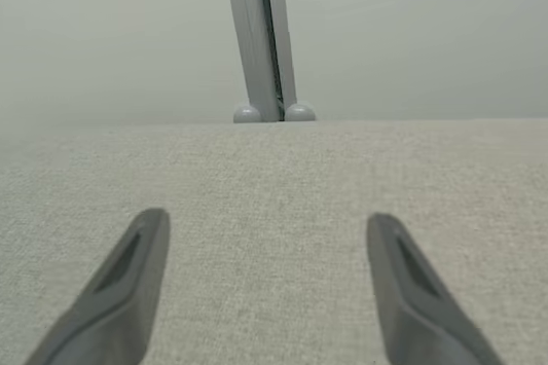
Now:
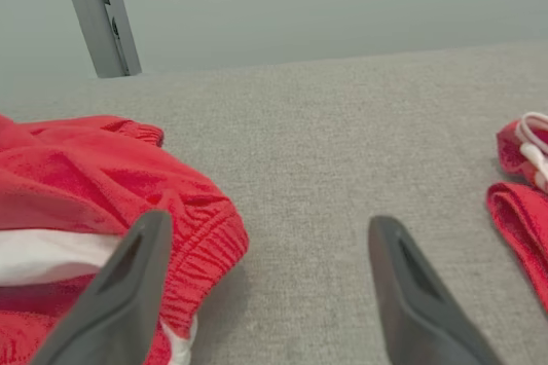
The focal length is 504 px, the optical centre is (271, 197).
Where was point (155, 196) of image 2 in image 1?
out of view
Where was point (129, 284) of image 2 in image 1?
on the gripper
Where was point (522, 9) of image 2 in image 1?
out of view
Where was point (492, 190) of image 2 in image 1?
out of view
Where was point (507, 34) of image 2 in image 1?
out of view
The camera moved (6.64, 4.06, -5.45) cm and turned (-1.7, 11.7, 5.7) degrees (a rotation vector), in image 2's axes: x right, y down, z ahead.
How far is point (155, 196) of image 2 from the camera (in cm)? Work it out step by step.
In image 1: out of view, so can't triangulate
Estimated depth ≈ 18.1 cm
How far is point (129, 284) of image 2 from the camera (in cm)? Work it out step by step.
In image 1: it moves with the camera, so can't triangulate
Estimated depth ≈ 8.3 cm
